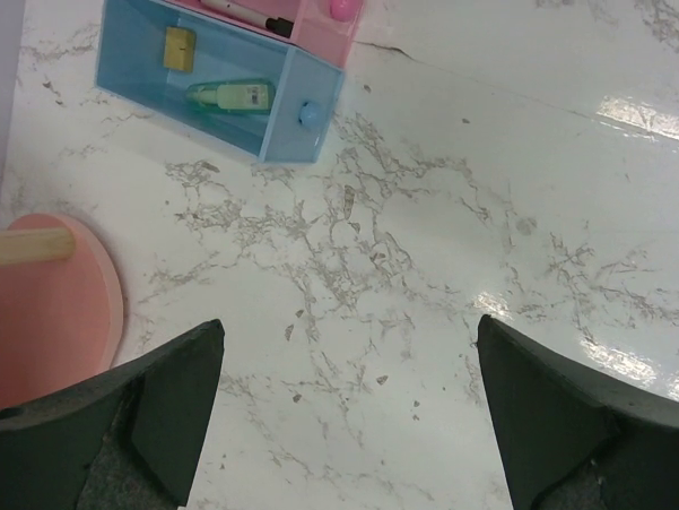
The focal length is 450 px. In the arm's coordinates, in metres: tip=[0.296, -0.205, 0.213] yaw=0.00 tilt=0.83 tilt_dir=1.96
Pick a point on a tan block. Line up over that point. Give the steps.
Tan block: pixel (180, 48)
Where the gripper would land: (453, 266)
Gap right in the picture ≈ -0.223 m
Gap up in the picture ≈ 0.180 m
Picture right, in the arm's axes = (cos(yaw), sin(yaw)) = (cos(0.00), sin(0.00)) = (1.000, 0.000)
Picture up, in the arm's axes = (-sin(yaw), cos(yaw)) = (0.000, 1.000)
Move = gap right × picture right + gap up × picture up = -0.223 × (1.000, 0.000) + 0.180 × (0.000, 1.000) = (-0.223, 0.180) m
New position = tip + move = (0.296, -0.205) + (-0.223, 0.180) = (0.073, -0.025) m
Length of the move = √((-0.223)² + 0.180²) = 0.287 m
Lined up before moving (within 0.02 m)? 0.287 ≥ 0.02, so no
